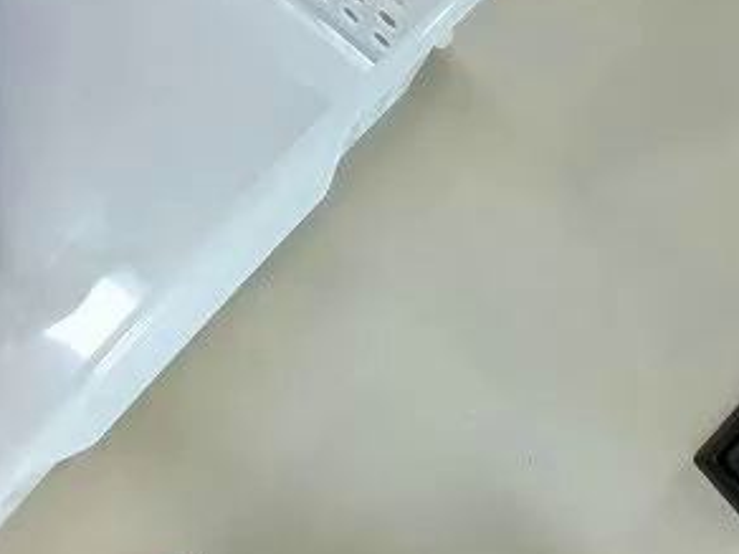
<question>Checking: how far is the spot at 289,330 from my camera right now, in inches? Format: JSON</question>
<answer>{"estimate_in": 10.2}</answer>
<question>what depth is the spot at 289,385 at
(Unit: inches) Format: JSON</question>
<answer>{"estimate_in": 10.1}</answer>
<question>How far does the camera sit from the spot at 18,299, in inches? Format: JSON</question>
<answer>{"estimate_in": 10.0}</answer>
